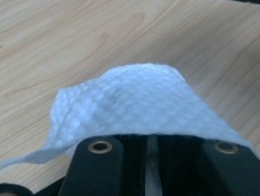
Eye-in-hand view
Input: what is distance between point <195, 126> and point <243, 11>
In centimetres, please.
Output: 21.0 cm.
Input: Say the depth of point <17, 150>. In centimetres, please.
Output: 18.1 cm.
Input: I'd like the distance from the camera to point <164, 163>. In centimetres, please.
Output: 8.2 cm.
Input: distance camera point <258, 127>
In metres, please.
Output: 0.179 m.
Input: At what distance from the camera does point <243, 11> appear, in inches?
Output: 10.1 in.
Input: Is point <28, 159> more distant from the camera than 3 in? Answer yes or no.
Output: Yes.
